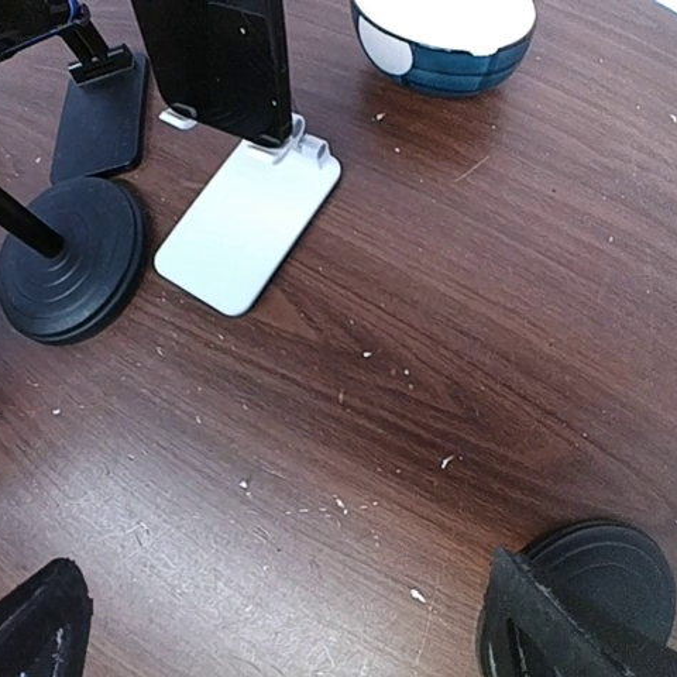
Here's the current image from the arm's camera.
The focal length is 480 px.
Please say if the black folding stand located at x=102, y=119 is on the left or right of the tool. Answer in a sentence.
=> The lateral correction needed for the black folding stand located at x=102, y=119 is to the left.
how much do we shift the wrist sideways to center the fingers on the phone located at x=219, y=57
Answer in a sentence.
=> Compared with the fingertips, the phone located at x=219, y=57 sits off to the side by 0.025 meters left.
Along the tool's pointing axis, how far past the tip is the phone located at x=219, y=57? Answer in a sentence.
=> The fingertips would draw even with the phone located at x=219, y=57 after a forward move of 0.125 meters.
So how far away from us is the black folding stand located at x=102, y=119 in this picture? Answer in a sentence.
=> The black folding stand located at x=102, y=119 appears at a camera distance of 0.306 meters.
